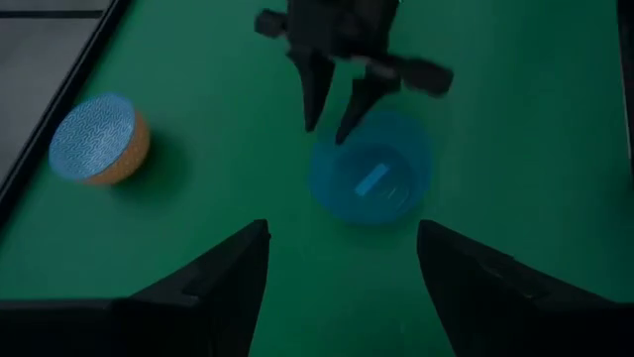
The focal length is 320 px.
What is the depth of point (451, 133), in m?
0.37
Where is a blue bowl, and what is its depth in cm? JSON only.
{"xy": [369, 178], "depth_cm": 36.3}
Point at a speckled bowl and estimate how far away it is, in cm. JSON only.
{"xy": [100, 144], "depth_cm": 39.1}
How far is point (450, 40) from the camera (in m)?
0.42
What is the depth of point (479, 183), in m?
0.34
